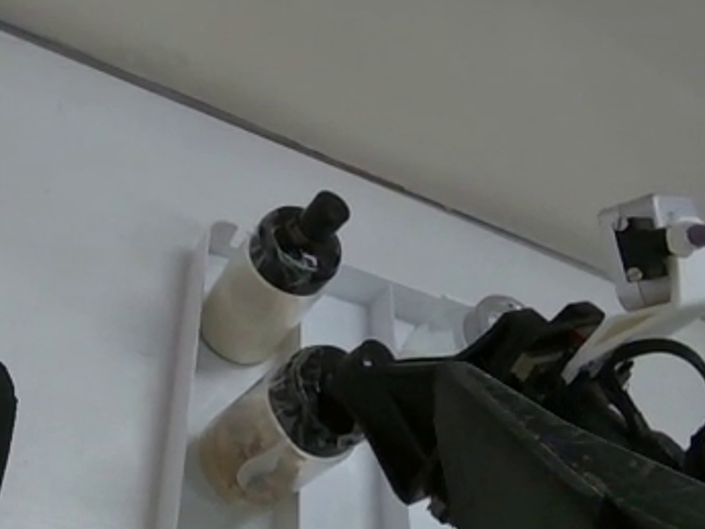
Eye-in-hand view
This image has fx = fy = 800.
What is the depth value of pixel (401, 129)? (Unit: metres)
0.776 m
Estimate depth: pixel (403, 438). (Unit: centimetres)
36.5 cm
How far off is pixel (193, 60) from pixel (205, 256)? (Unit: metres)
0.221 m
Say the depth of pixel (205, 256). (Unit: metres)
0.572 m
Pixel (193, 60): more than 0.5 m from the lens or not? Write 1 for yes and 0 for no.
1
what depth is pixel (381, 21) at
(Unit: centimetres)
69.1 cm
